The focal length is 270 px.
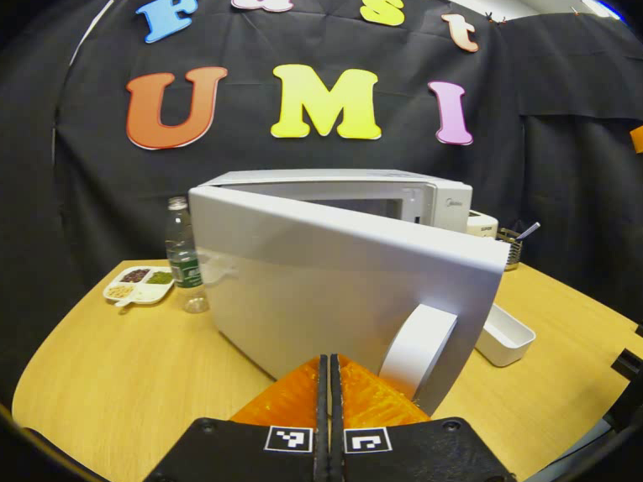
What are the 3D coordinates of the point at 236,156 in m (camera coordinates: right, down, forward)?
(-0.246, -0.274, 0.711)

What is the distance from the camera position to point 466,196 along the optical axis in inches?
14.74

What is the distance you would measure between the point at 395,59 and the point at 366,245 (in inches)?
39.43

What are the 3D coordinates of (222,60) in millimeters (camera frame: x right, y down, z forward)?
(-321, -638, 612)

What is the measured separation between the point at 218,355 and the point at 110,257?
62.5 centimetres

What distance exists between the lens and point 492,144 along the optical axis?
2.807 feet

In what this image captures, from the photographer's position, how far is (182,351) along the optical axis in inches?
13.10

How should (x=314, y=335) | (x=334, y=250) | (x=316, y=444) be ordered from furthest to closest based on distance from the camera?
(x=314, y=335) > (x=334, y=250) > (x=316, y=444)

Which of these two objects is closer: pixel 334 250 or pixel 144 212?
pixel 334 250

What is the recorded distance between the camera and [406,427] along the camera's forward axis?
64 millimetres

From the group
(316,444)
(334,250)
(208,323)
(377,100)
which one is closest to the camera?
(316,444)

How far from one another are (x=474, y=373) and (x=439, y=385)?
22.6cm

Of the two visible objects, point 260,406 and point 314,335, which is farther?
point 314,335

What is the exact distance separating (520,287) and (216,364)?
663mm

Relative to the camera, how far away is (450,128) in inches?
32.14

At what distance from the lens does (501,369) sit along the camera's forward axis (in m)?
0.280

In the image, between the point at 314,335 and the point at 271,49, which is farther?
the point at 271,49

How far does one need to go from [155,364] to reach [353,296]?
1.097ft

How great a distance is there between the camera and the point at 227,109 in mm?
667

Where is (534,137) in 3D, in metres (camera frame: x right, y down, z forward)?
(0.895, -0.506, 0.786)

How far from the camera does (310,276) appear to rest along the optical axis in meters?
0.180

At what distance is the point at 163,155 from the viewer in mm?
637
